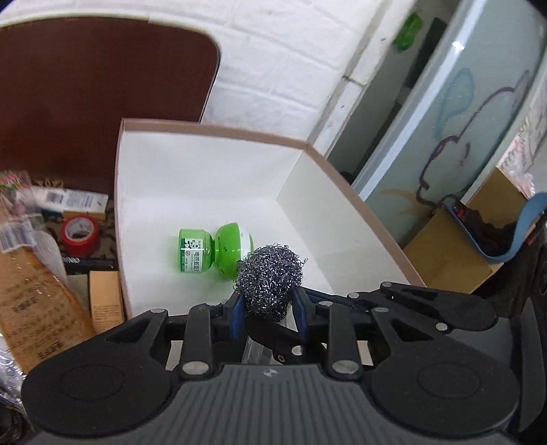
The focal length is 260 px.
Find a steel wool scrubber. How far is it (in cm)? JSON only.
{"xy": [269, 280], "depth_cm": 13.9}
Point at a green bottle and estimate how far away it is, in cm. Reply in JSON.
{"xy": [215, 251], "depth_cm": 26.2}
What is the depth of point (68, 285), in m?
0.166
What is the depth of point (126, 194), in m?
0.282
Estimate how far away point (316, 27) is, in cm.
26.0
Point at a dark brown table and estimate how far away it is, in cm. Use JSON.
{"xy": [85, 96], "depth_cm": 18.5}
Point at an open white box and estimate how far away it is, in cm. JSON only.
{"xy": [205, 178], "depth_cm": 32.2}
